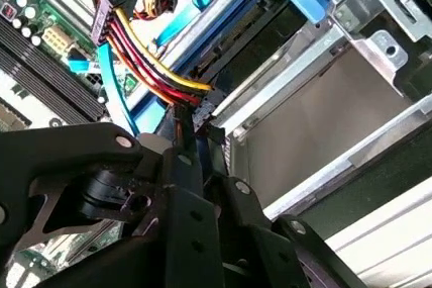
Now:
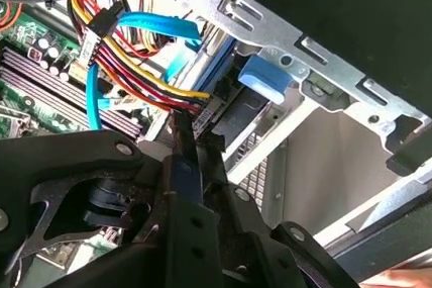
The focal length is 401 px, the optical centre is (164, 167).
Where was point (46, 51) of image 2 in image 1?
[23, 9]
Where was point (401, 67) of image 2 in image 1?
out of view
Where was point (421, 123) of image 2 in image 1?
out of view
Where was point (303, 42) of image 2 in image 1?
out of view
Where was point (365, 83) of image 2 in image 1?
out of view
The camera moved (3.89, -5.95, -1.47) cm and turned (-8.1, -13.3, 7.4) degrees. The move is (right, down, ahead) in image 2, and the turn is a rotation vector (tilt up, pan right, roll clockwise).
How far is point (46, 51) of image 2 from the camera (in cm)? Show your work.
In image 1: (23, 9)
Lens distortion: small
With the camera's turn undone = (23, 9) rotated by (8.1, 13.3, -7.4) degrees = (93, -35)
Parallax in y = -35 − 51 = -86 px
Pixels from centre = -35 − 167 = -202 px
Depth = (focal length × move down − pixels from centre × move ahead) ÷ parallax = (401 × (-5.95) − (-202) × (-1.47)) ÷ (-86) = (-2385.95 − 296.94) ÷ (-86) = -2682.89 ÷ (-86) = 31.2 cm
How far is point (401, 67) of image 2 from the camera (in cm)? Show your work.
In image 1: out of view, so can't triangulate
Depth ≈ 10.6 cm
